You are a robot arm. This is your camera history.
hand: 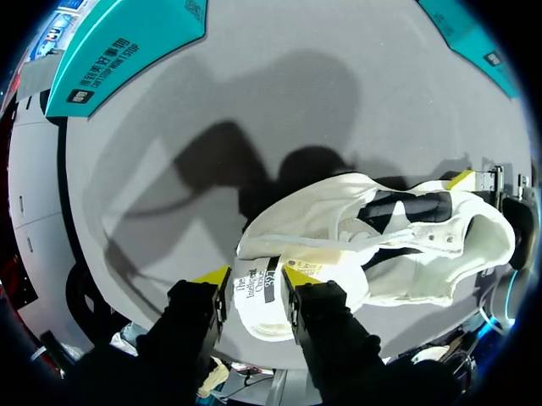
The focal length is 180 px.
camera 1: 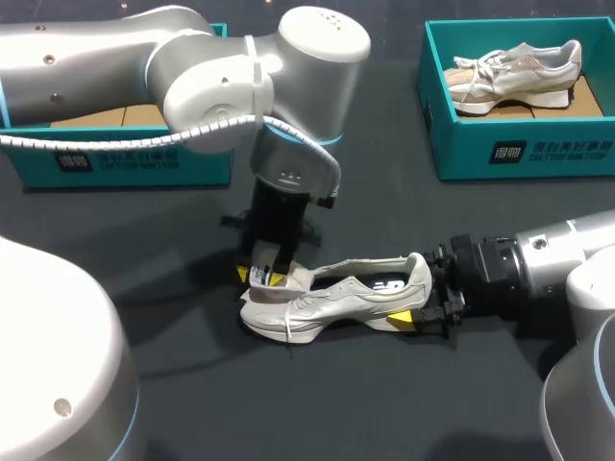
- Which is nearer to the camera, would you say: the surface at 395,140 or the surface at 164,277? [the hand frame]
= surface at 395,140
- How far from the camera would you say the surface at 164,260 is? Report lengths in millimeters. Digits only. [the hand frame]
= 248
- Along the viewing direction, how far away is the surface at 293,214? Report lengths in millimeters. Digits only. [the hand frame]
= 157
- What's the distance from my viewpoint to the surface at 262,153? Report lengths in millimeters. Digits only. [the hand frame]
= 180
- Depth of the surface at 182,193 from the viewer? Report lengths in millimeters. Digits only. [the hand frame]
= 212
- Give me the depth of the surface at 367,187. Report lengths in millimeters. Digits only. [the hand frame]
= 153
